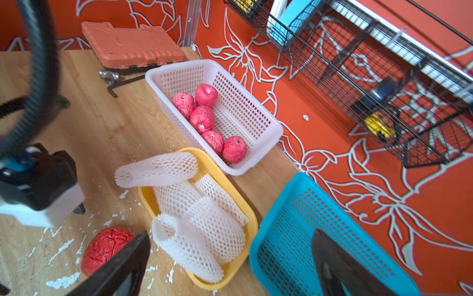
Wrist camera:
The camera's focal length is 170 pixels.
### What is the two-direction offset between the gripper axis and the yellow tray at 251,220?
4.3 centimetres to the right and 21.4 centimetres down

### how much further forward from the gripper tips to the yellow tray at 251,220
About 19.3 centimetres

